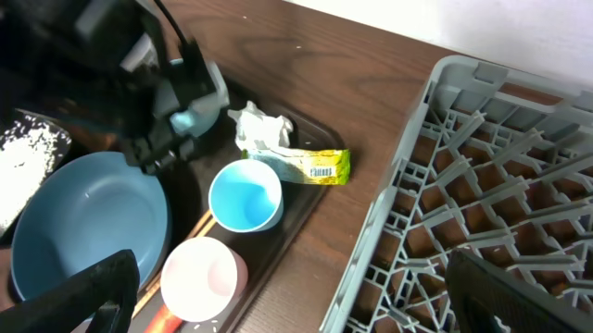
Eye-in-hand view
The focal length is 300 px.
1. For someone behind the camera facing the same way, is the large blue dish near 95,213 on their left-hand side?
yes
2. Say someone nudges the large blue dish near 95,213 straight toward the middle of the picture. Would it slide right or left?
right
